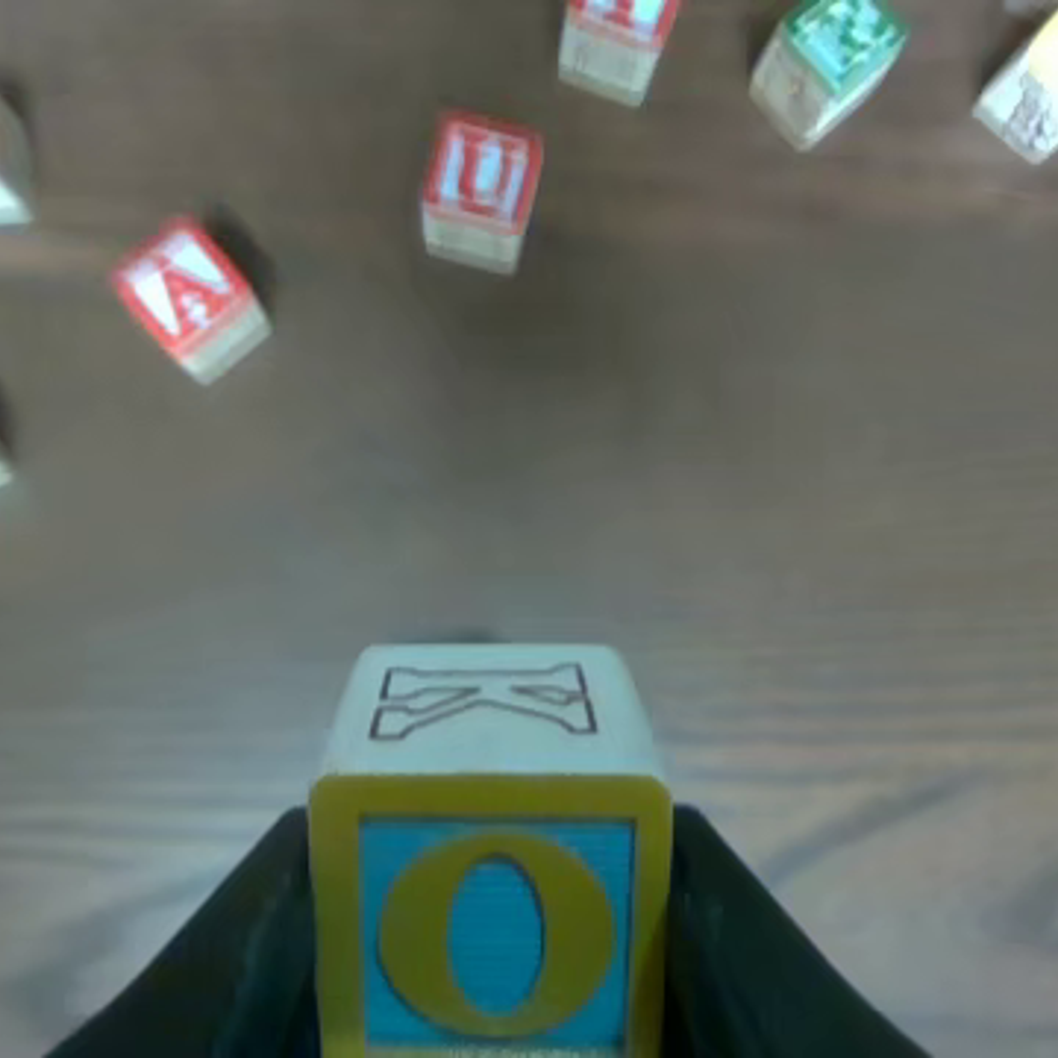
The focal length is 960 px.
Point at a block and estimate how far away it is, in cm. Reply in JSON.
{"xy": [486, 803], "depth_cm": 7.4}
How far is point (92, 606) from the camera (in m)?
0.296
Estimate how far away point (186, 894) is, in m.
0.290
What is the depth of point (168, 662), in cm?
29.6
